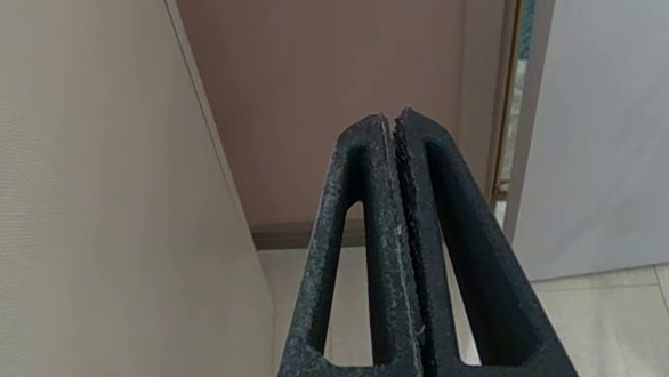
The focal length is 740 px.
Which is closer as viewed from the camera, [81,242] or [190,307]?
[81,242]

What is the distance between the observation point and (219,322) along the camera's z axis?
0.629 m

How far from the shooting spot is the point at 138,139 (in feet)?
1.480

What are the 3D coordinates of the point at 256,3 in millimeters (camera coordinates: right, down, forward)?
(-72, -168, 670)

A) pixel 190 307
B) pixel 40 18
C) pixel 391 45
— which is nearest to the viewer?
pixel 40 18

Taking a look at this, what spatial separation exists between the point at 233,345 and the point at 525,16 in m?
0.386

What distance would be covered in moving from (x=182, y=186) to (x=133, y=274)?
0.119 metres

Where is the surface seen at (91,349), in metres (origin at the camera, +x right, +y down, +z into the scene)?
(-0.121, 0.080, 0.367)

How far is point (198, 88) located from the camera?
1.921 feet

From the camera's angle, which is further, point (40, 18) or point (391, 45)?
point (391, 45)

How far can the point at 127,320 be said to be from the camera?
41.4cm

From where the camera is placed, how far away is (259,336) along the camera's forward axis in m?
0.799

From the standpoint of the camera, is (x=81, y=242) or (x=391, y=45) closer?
(x=81, y=242)

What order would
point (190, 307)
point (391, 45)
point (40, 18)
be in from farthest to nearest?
point (391, 45) > point (190, 307) > point (40, 18)

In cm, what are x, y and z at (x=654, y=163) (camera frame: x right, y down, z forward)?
(31.4, -2.4, 72.8)

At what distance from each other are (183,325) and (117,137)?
16.7cm

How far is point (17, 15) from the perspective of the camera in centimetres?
30.8

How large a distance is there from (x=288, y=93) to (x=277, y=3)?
11.2 centimetres

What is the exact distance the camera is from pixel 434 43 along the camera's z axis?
2.332 feet

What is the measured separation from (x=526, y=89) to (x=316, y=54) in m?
0.204

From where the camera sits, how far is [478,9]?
0.670 meters

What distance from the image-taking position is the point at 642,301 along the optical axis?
2.787 ft

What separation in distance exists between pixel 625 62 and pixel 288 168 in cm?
38.7
